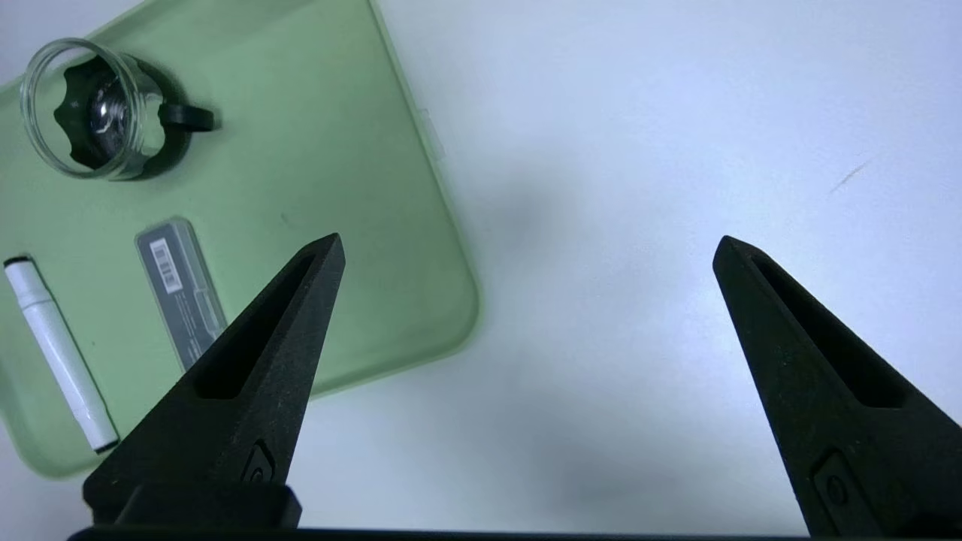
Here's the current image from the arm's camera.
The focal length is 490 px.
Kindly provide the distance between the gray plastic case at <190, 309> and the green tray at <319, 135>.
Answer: 140 mm
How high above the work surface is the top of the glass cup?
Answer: 55 mm
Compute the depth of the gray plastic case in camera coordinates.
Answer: 313 mm
